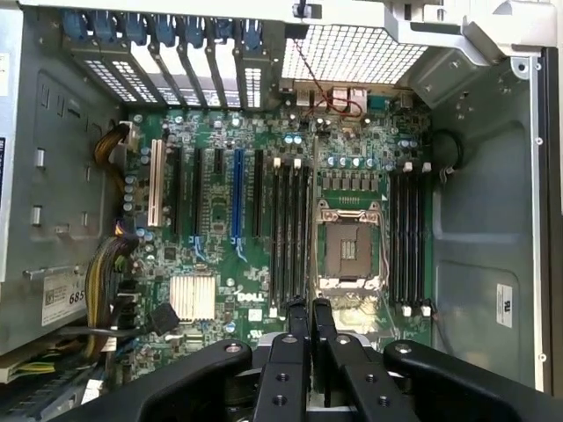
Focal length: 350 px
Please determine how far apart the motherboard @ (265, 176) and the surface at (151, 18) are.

17 centimeters

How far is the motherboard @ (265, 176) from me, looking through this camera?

36 centimeters

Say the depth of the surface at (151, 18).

23 centimeters

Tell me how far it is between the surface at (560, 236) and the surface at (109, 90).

37 centimeters

